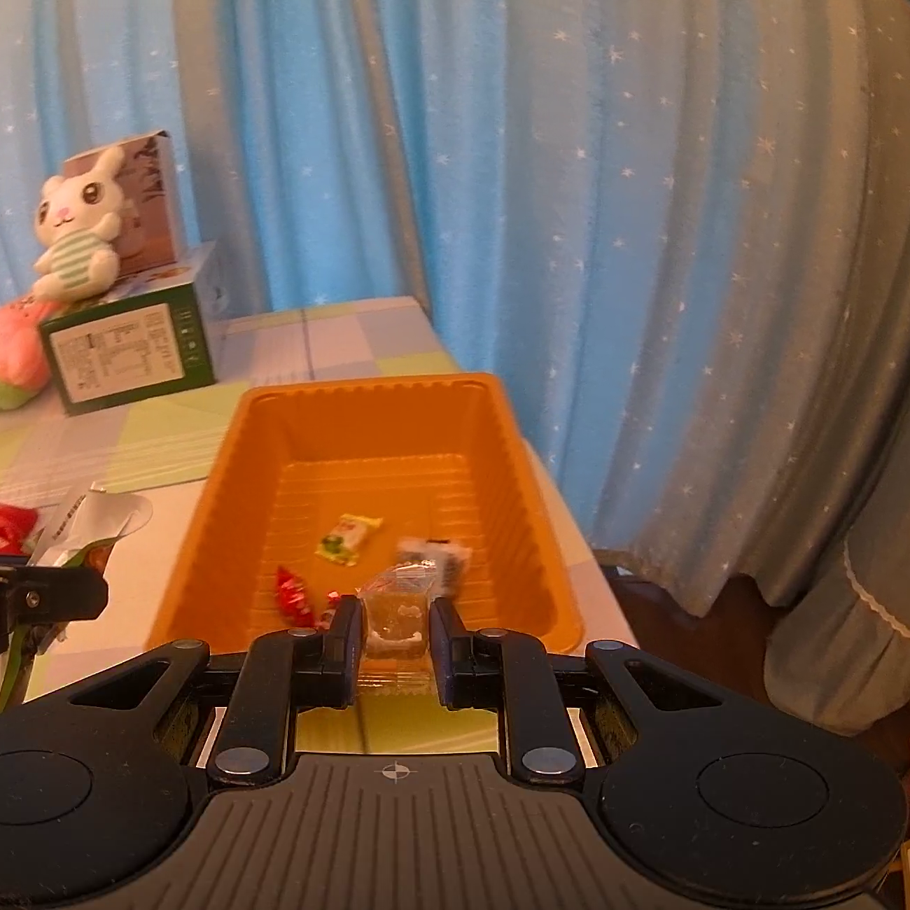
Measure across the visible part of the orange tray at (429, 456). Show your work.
Real size ≈ 21.3 cm
Edge pixels: (194, 513), (545, 513)
Size in pixels = 545 − 194 = 351 px
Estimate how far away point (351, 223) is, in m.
0.79
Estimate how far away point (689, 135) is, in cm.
58.4
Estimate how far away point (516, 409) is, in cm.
96.2
